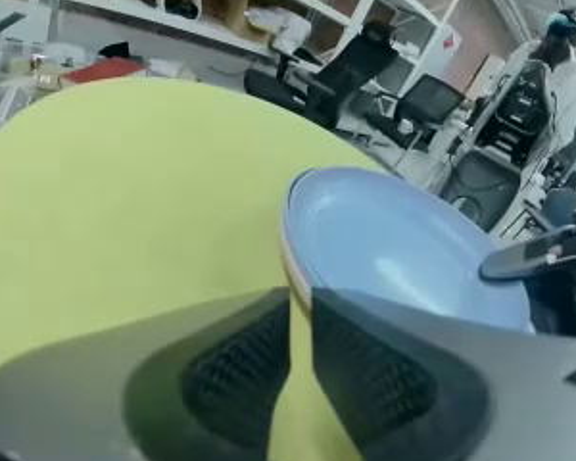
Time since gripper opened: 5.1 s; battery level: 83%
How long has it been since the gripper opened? 5.1 seconds
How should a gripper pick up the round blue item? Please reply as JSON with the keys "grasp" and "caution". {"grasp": "pinch the rim from the side", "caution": "keep it level and close the fingers gently so it doesn't slip or tip"}
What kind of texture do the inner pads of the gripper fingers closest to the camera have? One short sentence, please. They have a dark, bumpy, grid-like texture.
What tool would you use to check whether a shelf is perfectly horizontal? A spirit level
Taking the point at (411, 256) as the closer one, how much farther is the spot at (250, 125), in centimeters? Answer in a sentence. The spot at (250, 125) is more remote from the camera than the point at (411, 256) by 10.3 centimeters.
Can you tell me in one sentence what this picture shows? A two-fingered gripper reaches toward a shallow blue dish on a yellow-green round surface, with office chairs and shelves in the background.
